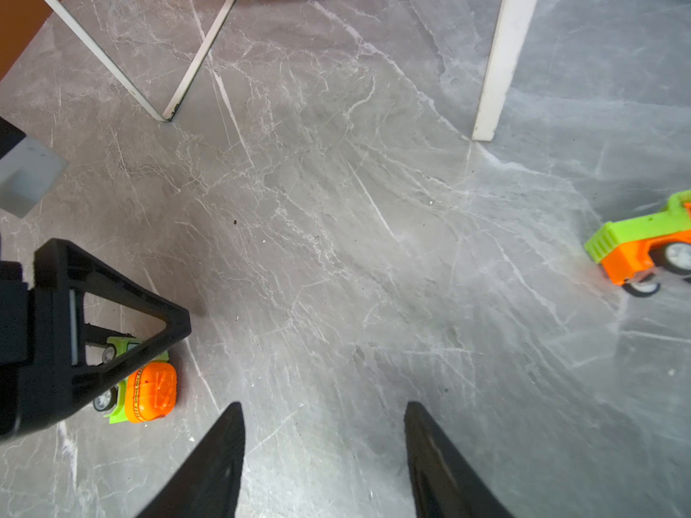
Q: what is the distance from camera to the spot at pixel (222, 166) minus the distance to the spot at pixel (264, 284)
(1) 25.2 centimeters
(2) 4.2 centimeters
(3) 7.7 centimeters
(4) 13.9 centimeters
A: 2
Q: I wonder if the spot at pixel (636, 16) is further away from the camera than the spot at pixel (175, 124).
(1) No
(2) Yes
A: 1
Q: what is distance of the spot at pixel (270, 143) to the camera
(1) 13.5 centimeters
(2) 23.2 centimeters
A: 2
